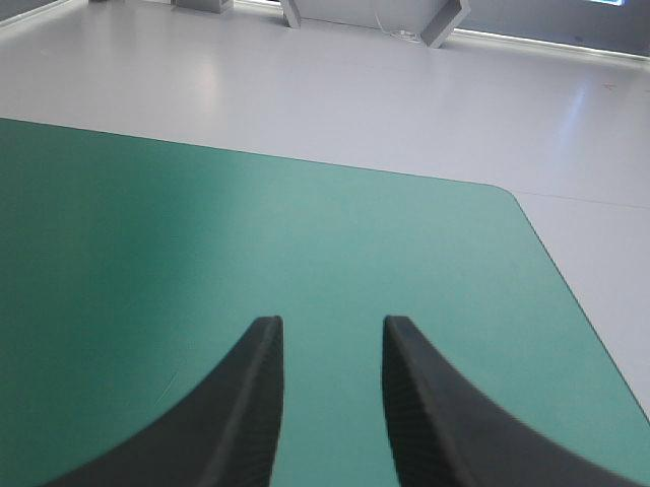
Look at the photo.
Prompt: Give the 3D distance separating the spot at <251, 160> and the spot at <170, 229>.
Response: 0.198 meters.

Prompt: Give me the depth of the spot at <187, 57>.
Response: 1.040 meters.

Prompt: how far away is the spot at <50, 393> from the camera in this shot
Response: 0.342 meters.

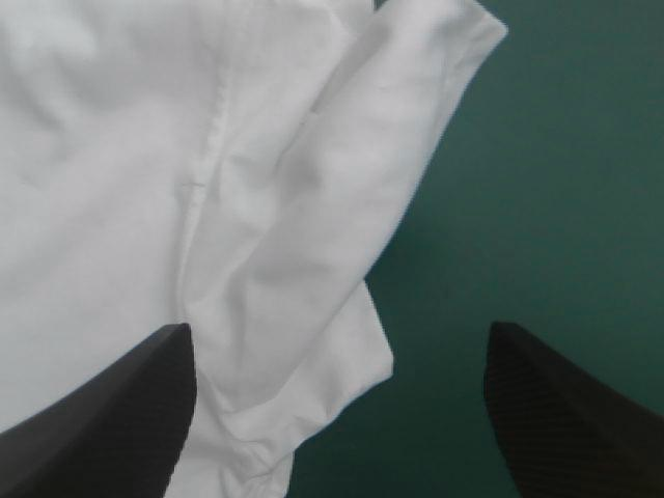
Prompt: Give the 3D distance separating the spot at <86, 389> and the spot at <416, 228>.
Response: 0.155 meters.

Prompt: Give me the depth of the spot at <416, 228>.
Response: 0.220 meters.

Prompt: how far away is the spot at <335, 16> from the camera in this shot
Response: 0.209 meters.

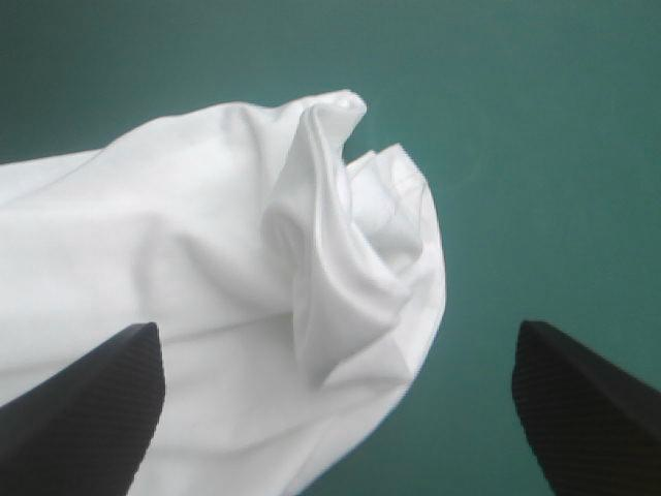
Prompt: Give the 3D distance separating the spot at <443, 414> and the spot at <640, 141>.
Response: 0.180 meters.

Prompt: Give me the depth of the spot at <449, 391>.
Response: 0.234 meters.

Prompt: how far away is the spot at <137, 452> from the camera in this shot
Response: 0.109 meters.

